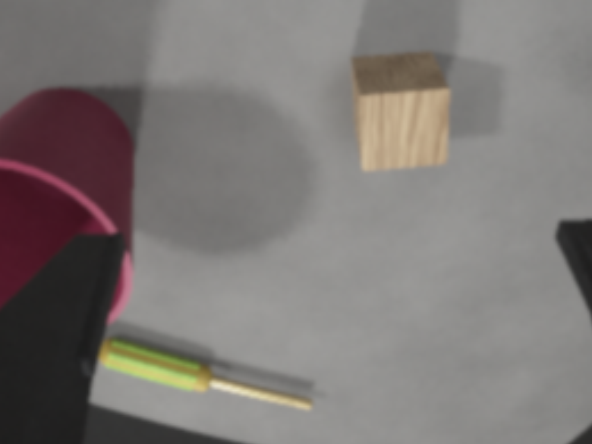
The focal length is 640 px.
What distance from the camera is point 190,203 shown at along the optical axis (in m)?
0.302

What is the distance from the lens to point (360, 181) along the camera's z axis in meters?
0.295

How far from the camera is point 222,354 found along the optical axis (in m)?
0.374

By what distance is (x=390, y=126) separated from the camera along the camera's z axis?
23.7 cm

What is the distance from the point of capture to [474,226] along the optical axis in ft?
1.031

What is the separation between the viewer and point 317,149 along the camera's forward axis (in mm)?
283

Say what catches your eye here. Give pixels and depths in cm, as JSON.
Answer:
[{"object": "cup", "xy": [19, 212], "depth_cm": 27.7}, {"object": "screwdriver", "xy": [183, 372], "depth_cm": 36.4}, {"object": "cube", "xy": [399, 110], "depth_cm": 23.3}]

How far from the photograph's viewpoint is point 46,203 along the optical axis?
290 mm
